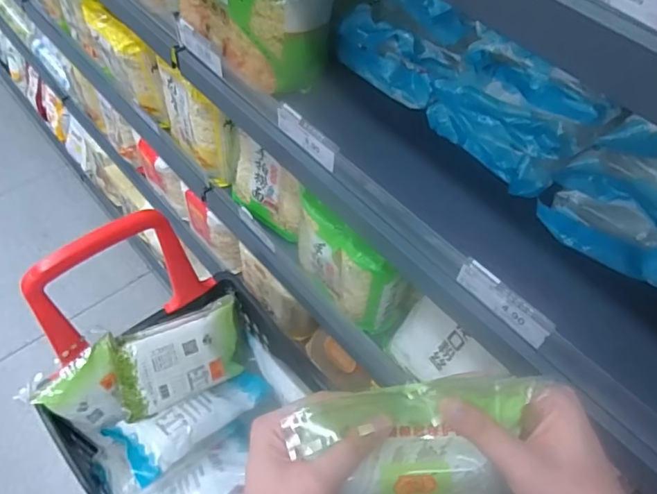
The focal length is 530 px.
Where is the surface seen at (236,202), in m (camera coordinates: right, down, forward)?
(-0.166, -0.080, 0.952)

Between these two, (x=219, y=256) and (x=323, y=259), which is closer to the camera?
(x=323, y=259)

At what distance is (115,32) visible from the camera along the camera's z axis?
35.90 inches

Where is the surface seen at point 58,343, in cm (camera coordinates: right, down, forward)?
(-42.7, 15.3, 83.3)

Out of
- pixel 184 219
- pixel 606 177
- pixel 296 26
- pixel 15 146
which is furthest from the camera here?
pixel 15 146

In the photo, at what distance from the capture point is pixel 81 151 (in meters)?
1.703

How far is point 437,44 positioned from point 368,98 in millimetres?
119

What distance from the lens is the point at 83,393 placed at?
0.880 metres

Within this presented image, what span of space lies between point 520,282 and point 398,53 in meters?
0.327

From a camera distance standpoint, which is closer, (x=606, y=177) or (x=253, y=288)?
(x=606, y=177)

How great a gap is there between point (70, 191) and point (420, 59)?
1.575 metres

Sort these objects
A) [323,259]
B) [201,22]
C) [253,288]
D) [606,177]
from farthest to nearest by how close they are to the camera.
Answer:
[253,288], [323,259], [201,22], [606,177]

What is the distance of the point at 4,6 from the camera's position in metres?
1.564

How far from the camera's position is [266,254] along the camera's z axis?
3.135 feet

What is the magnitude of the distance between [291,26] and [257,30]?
0.042 metres

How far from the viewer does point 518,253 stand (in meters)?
0.637

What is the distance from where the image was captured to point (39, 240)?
176.6 cm

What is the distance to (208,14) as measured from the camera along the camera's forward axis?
2.178 feet

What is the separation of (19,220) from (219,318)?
1.200 m

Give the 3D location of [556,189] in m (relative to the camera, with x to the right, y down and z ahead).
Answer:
(0.257, -0.065, 0.594)

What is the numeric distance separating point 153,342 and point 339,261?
372 mm

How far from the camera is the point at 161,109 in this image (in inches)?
39.51

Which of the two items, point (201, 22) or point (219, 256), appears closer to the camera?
point (201, 22)
